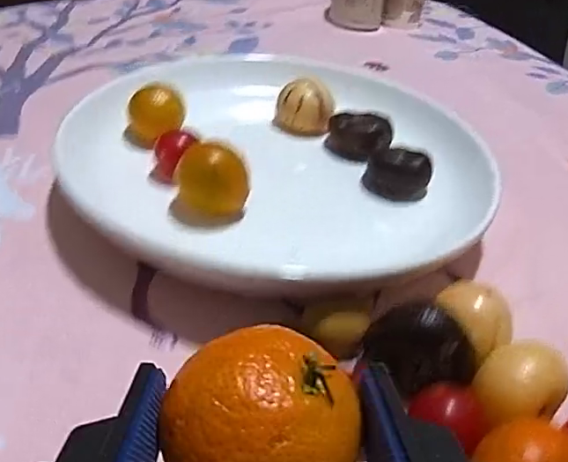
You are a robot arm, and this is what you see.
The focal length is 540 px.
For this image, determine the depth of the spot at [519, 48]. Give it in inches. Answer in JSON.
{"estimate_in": 25}
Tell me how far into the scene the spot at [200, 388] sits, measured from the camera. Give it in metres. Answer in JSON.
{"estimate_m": 0.10}
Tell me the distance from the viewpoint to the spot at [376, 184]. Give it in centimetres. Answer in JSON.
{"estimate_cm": 33}
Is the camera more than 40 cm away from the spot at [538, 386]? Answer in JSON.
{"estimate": false}
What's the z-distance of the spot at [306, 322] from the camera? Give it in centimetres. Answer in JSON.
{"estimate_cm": 22}
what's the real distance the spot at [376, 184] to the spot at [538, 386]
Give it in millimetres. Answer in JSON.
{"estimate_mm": 173}
